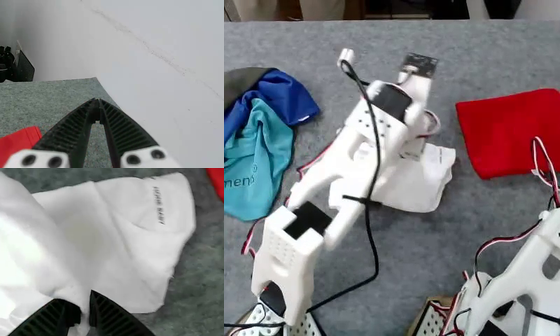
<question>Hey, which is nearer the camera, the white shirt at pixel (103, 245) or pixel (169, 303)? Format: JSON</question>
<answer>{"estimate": "white shirt at pixel (103, 245)"}</answer>
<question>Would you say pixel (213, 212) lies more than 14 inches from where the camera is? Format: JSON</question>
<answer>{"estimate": false}</answer>
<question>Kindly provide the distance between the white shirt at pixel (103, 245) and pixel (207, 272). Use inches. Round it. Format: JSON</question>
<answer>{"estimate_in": 4}</answer>
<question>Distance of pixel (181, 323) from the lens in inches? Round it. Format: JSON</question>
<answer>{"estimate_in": 9}</answer>
